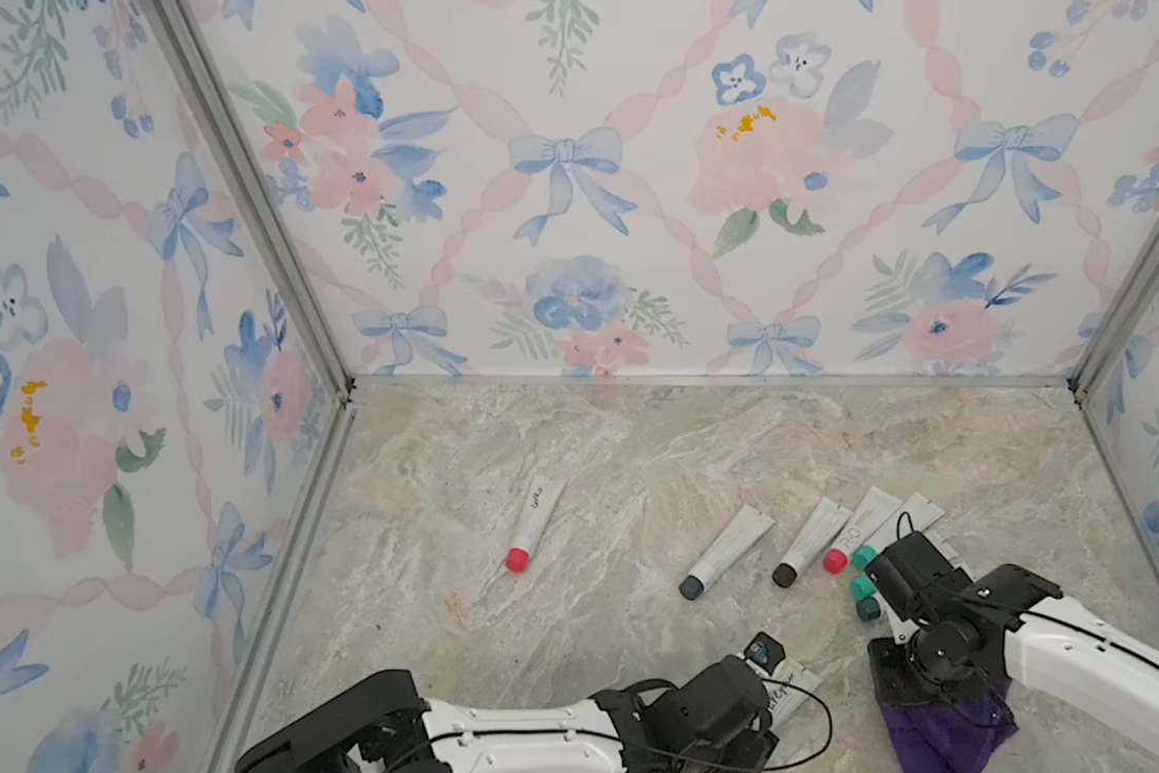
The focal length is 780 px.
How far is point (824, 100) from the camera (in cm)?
92.9
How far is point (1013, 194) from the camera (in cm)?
102.2
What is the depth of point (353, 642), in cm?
95.7
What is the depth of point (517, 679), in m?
0.924
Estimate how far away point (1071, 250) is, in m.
1.083
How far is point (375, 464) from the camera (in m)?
1.135
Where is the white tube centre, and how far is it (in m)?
(750, 524), 1.062 m
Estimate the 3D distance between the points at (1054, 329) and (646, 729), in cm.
92.6
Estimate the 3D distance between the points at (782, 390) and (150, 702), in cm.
90.9
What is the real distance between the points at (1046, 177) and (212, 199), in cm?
103.9
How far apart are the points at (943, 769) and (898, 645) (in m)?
0.174
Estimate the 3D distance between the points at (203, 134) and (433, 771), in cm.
82.5
